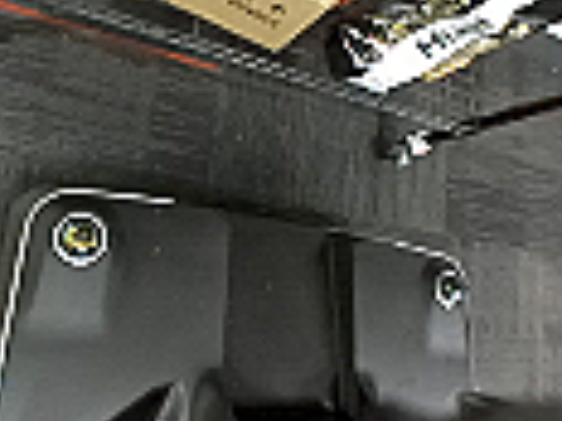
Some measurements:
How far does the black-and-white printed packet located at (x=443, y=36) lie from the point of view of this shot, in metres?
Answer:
~0.621 metres
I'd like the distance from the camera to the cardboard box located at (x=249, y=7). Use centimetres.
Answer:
~55.5 centimetres
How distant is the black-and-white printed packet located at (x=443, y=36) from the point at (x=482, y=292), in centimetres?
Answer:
~74.5 centimetres
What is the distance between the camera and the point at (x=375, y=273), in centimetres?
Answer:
~63.3 centimetres
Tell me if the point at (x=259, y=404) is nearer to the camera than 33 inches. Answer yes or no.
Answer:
Yes
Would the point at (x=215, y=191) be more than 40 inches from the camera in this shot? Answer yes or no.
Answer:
No
